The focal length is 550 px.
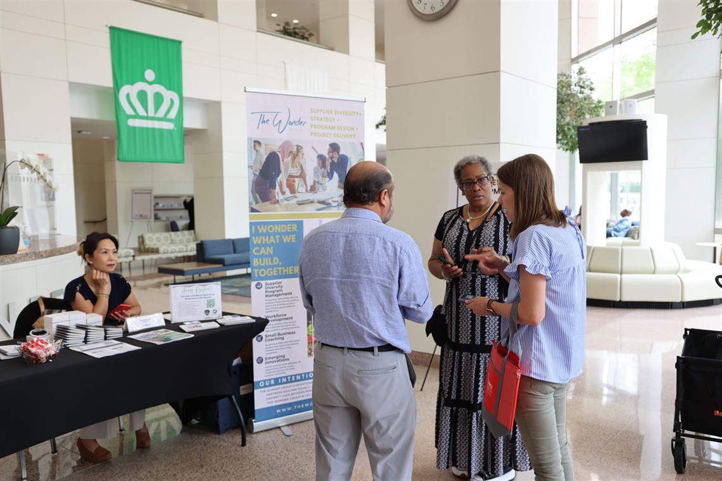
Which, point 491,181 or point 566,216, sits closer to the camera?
point 566,216

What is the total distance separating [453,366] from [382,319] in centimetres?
103

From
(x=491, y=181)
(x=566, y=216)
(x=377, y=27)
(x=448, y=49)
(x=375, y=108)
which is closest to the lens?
(x=566, y=216)

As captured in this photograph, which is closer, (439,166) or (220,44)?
(439,166)

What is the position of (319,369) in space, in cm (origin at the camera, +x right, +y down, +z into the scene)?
(-16, 50, 214)

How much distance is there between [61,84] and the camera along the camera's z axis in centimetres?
988

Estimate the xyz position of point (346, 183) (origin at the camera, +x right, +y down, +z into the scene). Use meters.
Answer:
(-0.06, -0.22, 2.14)

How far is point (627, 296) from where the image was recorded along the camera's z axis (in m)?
7.83

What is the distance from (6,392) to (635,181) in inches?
587

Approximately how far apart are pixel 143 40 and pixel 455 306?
10.3 meters

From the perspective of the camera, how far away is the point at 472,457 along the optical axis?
282 centimetres

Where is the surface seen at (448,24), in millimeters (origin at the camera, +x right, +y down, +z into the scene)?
(752, -1861, 4766)

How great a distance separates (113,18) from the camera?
34.3ft

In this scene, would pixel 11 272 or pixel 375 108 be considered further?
pixel 375 108

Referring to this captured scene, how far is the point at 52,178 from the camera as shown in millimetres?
9195

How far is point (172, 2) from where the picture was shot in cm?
1619

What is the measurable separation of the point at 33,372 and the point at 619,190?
15.0 metres

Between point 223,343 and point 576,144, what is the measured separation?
30.9ft

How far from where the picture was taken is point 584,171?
903 centimetres

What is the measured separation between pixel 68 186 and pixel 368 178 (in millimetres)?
9771

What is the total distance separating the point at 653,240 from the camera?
28.1 ft

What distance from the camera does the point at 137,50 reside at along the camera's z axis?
10.8 metres

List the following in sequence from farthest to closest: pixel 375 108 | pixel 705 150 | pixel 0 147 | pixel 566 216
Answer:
pixel 375 108 > pixel 705 150 > pixel 0 147 > pixel 566 216
